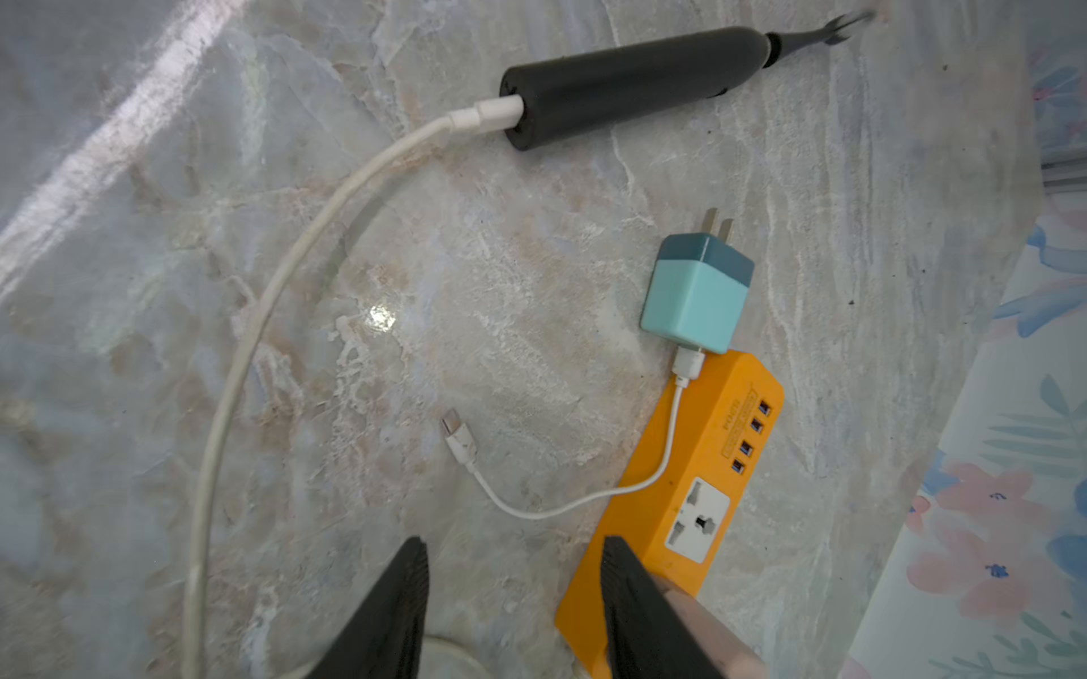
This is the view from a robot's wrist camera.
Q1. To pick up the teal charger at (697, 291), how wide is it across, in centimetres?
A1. Probably around 4.6 cm.

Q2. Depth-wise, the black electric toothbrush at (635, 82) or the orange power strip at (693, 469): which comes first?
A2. Pretty sure it's the black electric toothbrush.

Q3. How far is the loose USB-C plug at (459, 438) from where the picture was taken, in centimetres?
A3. Estimated at 15.2 cm.

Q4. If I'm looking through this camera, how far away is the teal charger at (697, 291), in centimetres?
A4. 16.9 cm.

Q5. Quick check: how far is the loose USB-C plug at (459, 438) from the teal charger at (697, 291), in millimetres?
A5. 119 mm

